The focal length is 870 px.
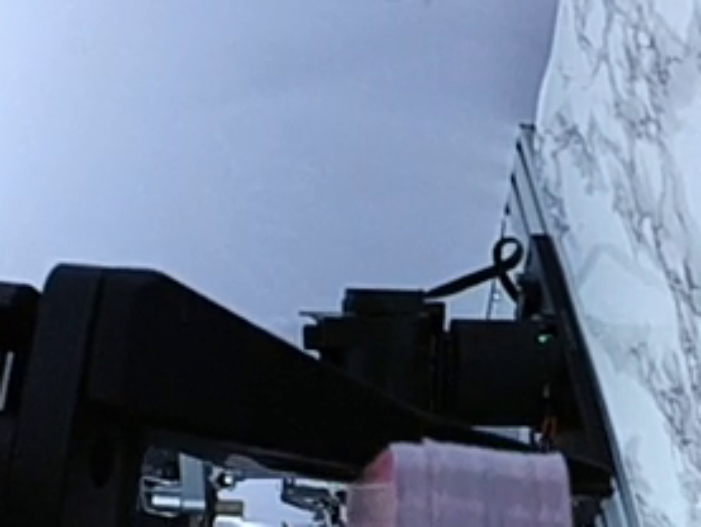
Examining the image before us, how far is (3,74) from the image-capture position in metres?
0.618

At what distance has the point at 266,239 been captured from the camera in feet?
2.392

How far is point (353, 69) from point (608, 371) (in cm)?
31.2

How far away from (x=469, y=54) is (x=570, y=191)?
0.543 ft

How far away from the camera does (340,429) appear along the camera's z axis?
0.402 feet

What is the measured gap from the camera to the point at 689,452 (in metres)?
0.303

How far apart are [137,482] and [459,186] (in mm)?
579

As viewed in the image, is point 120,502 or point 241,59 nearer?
point 120,502

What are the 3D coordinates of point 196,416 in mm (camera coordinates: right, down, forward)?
(-21, 21, 117)

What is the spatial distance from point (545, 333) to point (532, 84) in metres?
0.227

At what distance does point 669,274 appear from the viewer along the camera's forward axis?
33.6 centimetres

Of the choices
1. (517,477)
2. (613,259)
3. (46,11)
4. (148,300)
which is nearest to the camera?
(517,477)

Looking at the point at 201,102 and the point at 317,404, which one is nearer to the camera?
the point at 317,404

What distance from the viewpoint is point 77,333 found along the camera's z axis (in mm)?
116

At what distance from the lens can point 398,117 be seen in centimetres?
64.9

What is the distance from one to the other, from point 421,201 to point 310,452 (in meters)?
0.591

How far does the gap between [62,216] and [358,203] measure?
24.9 cm

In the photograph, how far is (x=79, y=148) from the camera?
0.663 m

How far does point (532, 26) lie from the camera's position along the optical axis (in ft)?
1.952

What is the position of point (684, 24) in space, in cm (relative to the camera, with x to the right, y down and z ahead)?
(13.3, -9.8, 32.6)

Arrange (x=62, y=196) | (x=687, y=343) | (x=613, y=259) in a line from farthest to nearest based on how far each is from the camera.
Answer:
1. (x=62, y=196)
2. (x=613, y=259)
3. (x=687, y=343)

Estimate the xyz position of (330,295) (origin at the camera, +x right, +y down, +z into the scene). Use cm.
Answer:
(-1.8, 2.8, 77.3)
